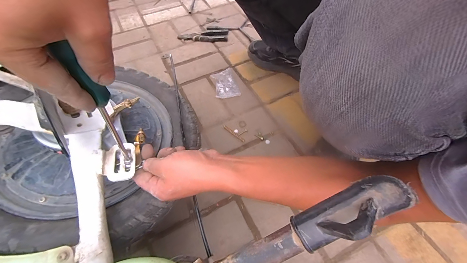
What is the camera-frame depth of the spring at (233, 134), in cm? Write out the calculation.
Edges: (223, 125), (245, 140)
Actual size across the view ≈ 7.2 cm
Apparent size = √((245 - 223)² + (140 - 125)²) = 27 px
Focal length ≈ 200 px
Distance from the camera = focal length · actual size / apparent size = 200 · 7.2 / 27 = 53.3 cm
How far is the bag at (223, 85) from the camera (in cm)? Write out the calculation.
Edges: (226, 68), (236, 96)
Actual size across the view ≈ 9.6 cm
Apparent size = √((236 - 226)² + (96 - 68)²) = 30 px
Distance from the camera = focal length · actual size / apparent size = 200 · 9.6 / 30 = 64.0 cm
